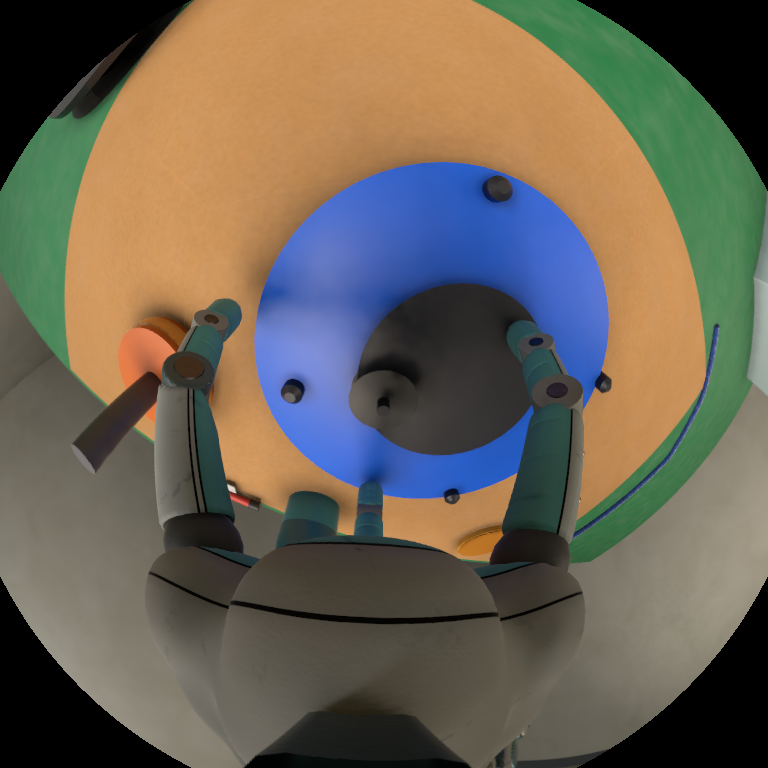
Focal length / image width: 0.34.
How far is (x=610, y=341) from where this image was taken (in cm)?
18.4

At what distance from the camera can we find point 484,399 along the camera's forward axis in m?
0.176

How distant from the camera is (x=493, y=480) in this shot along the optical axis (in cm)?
23.6

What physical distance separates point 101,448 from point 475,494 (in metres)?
0.376

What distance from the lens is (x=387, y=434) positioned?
0.192m

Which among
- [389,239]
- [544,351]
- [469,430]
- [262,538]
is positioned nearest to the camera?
[544,351]

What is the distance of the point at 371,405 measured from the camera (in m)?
0.163

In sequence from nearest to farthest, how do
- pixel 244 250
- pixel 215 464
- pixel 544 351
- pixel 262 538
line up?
pixel 215 464 < pixel 544 351 < pixel 244 250 < pixel 262 538

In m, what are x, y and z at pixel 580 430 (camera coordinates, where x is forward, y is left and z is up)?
(0.069, -0.067, -0.016)

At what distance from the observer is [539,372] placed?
9.7cm

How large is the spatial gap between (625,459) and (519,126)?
0.477m

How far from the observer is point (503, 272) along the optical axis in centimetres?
13.6

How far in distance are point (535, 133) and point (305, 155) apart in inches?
6.47

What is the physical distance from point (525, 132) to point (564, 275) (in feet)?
0.370

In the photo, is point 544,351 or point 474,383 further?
point 474,383

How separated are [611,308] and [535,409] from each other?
0.189 m

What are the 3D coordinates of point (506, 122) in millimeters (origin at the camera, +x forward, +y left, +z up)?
(98, -85, 182)

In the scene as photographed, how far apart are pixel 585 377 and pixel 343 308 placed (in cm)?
20.2

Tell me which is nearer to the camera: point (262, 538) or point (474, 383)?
point (474, 383)

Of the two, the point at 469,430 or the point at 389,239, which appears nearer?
the point at 389,239

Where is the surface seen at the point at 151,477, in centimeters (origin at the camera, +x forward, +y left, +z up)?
(106.2, 143.2, -57.6)

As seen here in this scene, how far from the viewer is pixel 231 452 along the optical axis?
0.250m

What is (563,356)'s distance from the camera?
6.49 inches
